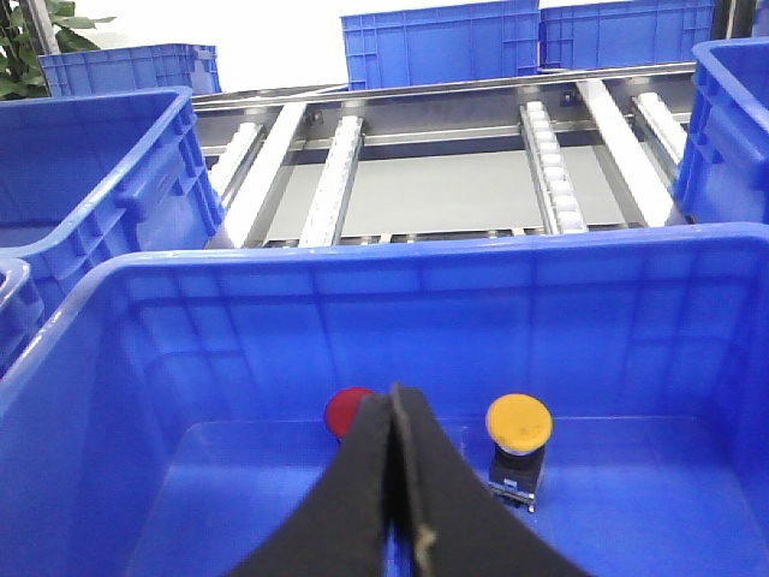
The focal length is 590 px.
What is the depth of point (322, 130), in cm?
104.9
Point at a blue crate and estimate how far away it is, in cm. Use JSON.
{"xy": [164, 438], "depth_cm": 45.0}
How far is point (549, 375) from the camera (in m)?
0.422
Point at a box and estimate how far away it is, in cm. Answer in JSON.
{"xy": [722, 185], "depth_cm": 55.5}
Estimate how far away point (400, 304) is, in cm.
39.0
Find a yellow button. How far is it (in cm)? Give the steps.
Pixel: (519, 423)
Edge pixels: (487, 424), (552, 424)
Span in the image = 552 - 487 = 65 px
True span: about 3.8 cm
Depth = focal length * true span / span in the image = 590 * 3.8 / 65 = 34.5 cm
